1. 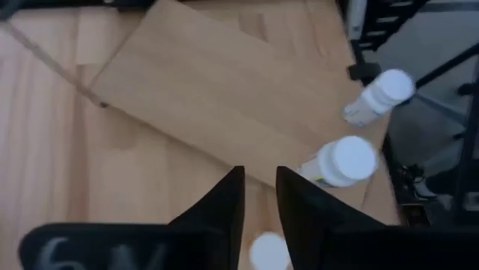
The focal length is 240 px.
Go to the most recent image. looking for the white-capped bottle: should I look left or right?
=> right
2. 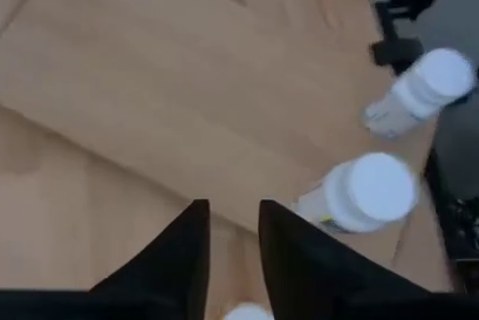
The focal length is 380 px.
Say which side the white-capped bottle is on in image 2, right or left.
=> right
